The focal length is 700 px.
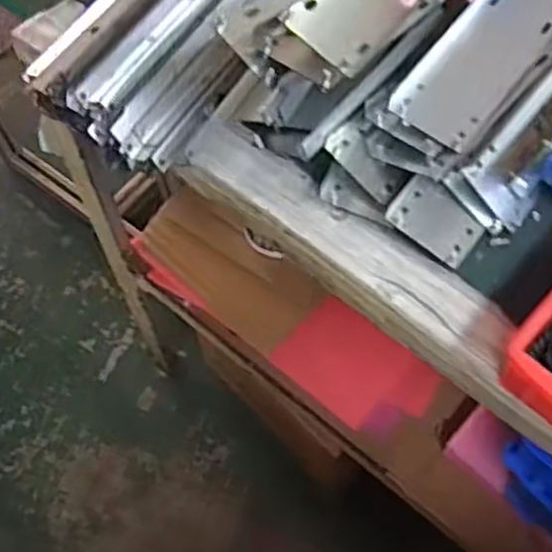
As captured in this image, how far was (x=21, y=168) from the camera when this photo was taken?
1447mm

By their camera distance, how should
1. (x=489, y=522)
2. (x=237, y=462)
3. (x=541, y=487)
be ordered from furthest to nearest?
(x=237, y=462)
(x=489, y=522)
(x=541, y=487)

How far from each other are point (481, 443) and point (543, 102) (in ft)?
1.301

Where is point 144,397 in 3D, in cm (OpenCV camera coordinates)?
(-23.2, 21.8, 125.2)

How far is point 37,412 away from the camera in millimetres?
1245

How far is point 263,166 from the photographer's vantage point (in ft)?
1.754

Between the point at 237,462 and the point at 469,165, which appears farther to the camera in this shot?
the point at 237,462

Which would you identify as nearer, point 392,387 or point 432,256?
point 432,256

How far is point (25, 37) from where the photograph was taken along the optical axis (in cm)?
60.1

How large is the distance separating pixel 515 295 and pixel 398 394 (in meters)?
0.345

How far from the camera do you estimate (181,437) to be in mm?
1216

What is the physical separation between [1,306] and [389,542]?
2.723 feet

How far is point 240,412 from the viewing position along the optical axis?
1213 millimetres

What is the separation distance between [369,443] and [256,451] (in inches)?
16.18

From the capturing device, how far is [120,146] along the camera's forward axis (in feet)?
1.627

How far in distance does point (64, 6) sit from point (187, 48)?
15.9 cm

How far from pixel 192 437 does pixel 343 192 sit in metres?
0.798

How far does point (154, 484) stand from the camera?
1.185 m

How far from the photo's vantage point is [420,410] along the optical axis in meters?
0.808

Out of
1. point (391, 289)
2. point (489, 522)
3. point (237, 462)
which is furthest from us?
point (237, 462)

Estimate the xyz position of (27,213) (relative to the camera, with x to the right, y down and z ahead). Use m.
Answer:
(-0.506, -0.127, 1.446)

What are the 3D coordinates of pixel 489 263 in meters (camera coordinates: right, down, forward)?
(0.153, -0.008, 0.495)

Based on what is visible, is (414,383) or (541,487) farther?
(414,383)
